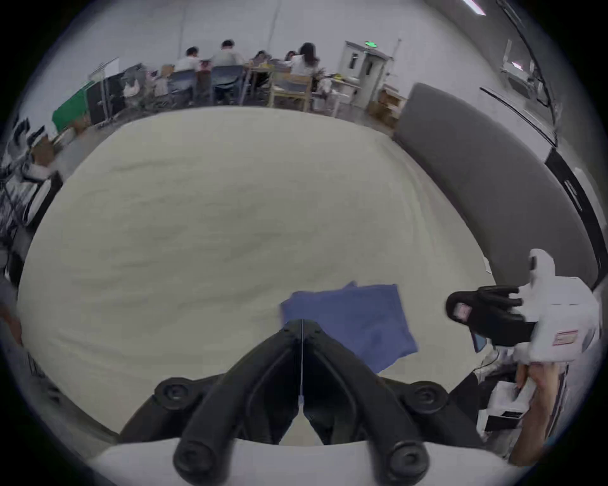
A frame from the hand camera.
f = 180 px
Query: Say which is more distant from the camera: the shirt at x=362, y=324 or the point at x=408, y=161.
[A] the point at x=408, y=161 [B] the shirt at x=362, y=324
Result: A
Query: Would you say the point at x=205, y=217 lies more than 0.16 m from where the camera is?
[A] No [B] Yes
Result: B
